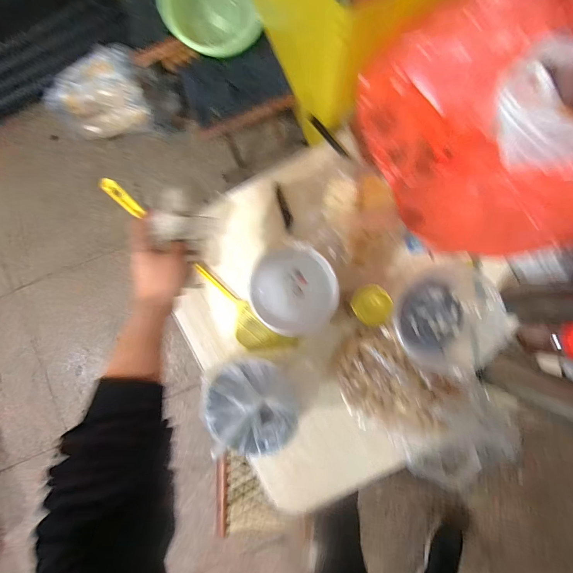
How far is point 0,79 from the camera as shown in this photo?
1090 mm

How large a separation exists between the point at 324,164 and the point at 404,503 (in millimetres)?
1118

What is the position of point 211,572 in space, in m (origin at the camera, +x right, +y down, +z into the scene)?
(-0.267, 1.022, 1.077)

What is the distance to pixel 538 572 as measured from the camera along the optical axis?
0.996 metres

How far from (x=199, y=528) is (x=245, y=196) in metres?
1.183

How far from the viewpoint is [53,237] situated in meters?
1.178

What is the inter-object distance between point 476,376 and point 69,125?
4.572 feet

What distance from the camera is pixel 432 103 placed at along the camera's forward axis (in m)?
0.337

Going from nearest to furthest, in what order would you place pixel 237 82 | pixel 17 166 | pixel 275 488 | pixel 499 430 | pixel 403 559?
pixel 499 430
pixel 275 488
pixel 237 82
pixel 403 559
pixel 17 166

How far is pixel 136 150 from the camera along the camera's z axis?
3.655ft

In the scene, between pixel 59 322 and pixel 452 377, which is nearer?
pixel 452 377

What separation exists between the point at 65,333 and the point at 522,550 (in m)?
1.779

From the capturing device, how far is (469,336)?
555mm

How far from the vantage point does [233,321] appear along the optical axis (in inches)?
22.72

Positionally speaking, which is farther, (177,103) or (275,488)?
(177,103)

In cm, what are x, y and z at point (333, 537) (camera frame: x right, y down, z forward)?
(9.1, 48.8, 58.7)

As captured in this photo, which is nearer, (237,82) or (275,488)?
(275,488)

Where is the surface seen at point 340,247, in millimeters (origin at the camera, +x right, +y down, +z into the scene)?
(89, -64, 497)

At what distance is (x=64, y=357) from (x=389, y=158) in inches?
50.89

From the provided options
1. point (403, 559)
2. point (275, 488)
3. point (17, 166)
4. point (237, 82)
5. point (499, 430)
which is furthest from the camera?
point (17, 166)

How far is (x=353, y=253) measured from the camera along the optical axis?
0.516 m

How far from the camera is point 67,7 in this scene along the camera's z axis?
1.023m

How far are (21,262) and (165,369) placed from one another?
72.8 centimetres
